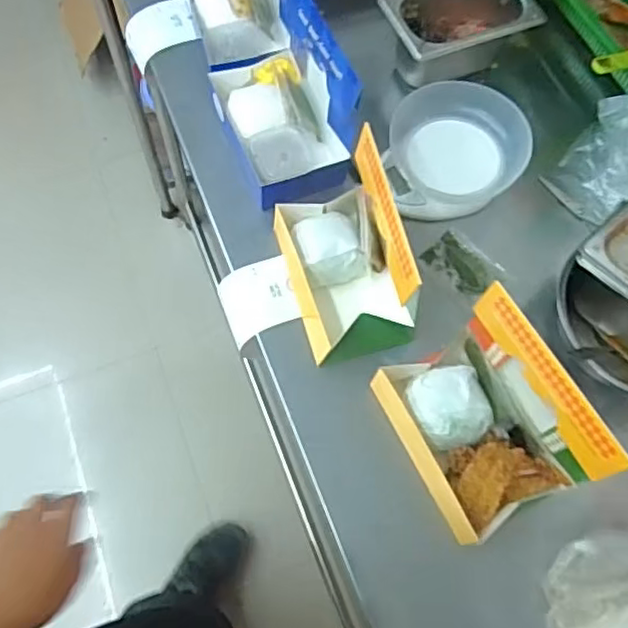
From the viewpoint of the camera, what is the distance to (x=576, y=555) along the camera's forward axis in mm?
571

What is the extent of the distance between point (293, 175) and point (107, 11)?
61.2 centimetres

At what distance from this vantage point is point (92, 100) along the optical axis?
1.763m

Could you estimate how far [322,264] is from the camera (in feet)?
2.172

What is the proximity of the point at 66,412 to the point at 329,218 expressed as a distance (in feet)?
4.194

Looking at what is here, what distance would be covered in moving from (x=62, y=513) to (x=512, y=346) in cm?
42.3

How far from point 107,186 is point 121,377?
55.6 cm

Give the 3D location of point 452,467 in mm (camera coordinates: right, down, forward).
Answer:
(134, 148, 614)

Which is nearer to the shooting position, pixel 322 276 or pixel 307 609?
pixel 322 276

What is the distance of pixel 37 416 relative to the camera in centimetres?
166.6

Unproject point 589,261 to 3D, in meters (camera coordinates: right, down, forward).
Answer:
(0.261, -0.050, 0.604)

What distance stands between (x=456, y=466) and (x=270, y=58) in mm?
516

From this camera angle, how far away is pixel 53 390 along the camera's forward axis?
1689mm

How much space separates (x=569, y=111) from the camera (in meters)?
0.893

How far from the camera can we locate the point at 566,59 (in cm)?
86.9

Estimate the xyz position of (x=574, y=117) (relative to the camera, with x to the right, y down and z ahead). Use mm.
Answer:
(367, -278, 891)

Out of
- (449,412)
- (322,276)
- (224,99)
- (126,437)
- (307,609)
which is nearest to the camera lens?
(449,412)

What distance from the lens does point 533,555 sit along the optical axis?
59.7 cm

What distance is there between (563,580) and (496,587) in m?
0.062

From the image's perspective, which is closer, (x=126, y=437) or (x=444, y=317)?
(x=444, y=317)

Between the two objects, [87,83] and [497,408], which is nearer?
[497,408]

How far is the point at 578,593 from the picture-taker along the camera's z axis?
561mm

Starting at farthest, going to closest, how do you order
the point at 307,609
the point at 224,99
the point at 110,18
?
the point at 307,609
the point at 110,18
the point at 224,99
